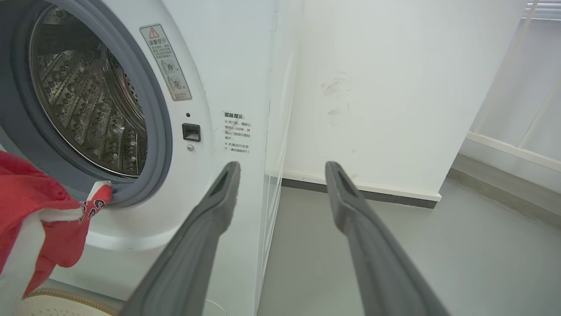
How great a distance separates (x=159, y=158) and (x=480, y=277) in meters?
0.96

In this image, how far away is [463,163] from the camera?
4.080 feet

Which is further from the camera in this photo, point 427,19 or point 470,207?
point 470,207

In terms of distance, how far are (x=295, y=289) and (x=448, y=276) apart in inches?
19.34

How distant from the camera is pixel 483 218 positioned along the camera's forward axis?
90.8 cm

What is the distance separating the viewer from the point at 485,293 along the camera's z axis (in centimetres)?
60.3

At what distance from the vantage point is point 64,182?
361 millimetres

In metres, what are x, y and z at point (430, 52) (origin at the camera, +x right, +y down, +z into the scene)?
(0.497, -0.341, 0.696)

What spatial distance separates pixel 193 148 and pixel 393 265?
27.1 cm

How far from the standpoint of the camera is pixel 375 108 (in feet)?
2.62

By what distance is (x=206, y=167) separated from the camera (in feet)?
0.96

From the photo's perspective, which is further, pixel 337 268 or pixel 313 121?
pixel 313 121

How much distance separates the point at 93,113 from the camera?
58.5 centimetres

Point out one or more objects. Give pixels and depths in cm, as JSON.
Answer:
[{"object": "white wall", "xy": [372, 87], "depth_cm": 76.8}]

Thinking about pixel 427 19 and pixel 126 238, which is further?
pixel 427 19

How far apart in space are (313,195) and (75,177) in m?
0.80

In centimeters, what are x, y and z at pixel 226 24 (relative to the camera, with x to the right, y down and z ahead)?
(-4.9, -12.1, 19.7)

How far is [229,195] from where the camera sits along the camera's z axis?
0.09m
